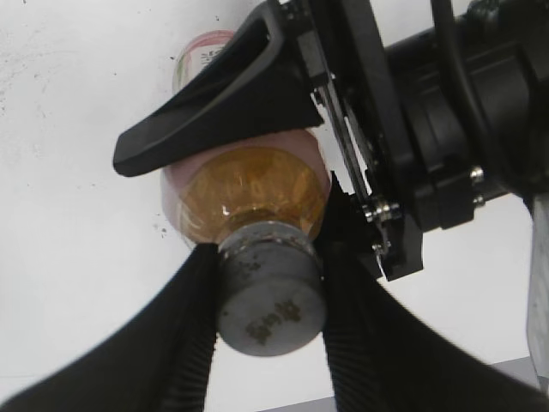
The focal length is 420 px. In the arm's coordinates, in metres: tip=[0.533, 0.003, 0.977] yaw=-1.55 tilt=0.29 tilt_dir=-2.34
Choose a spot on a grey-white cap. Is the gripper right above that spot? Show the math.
Grey-white cap: pixel (272, 301)
Spot straight below the gripper: (272, 278)
Gap right in the image ≈ -0.005 m
Gap up in the image ≈ 0.013 m (as if seen from straight overhead; perspective puts the point's pixel below the landing spot)
Image right, in the arm's axes = (cos(yaw), sin(yaw)) = (cos(-1.55), sin(-1.55)) = (0.021, -1.000)
Image up, in the arm's axes = (-sin(yaw), cos(yaw)) = (1.000, 0.021)
Move = gap right × image right + gap up × image up = -0.005 × (0.021, -1.000) + 0.013 × (1.000, 0.021) = (0.013, 0.005) m
Target = tip + move = (0.533, 0.003) + (0.013, 0.005) = (0.546, 0.008) m
Distance to move = √(0.013² + 0.005²) = 0.014 m
Lined up (within 0.02 m)? 0.014 < 0.02, so yes
